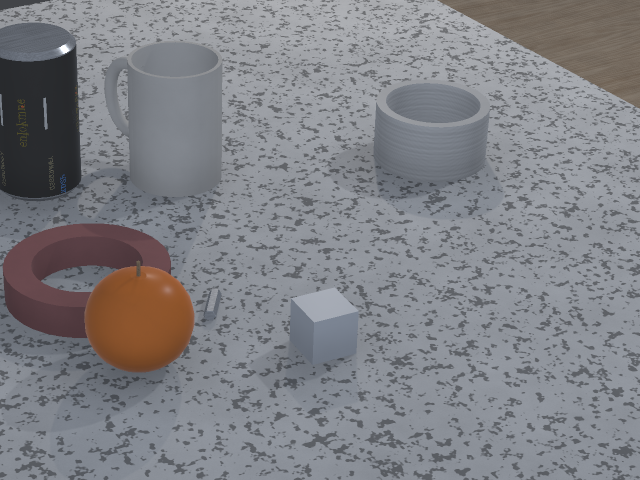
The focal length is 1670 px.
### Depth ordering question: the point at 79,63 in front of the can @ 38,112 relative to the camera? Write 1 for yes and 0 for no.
0

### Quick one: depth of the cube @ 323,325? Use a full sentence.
From where the picture was taken, the cube @ 323,325 is about 3.5 feet away.

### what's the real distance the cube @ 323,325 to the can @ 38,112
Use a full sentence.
A straight line from the cube @ 323,325 to the can @ 38,112 would be 1.0 feet long.

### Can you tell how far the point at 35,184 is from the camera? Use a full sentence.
The camera is separated from the point at 35,184 by 4.1 feet.

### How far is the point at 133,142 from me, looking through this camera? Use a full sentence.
Looking through the camera, the point at 133,142 is about 4.2 feet away.

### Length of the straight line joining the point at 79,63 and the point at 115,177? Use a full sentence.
distance from the point at 79,63 to the point at 115,177 is roughly 0.7 feet

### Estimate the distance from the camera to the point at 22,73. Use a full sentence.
The estimated depth of the point at 22,73 from the camera is 4.0 feet.

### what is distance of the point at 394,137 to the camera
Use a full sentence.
The distance from the camera to the point at 394,137 comes out to 4.3 feet.

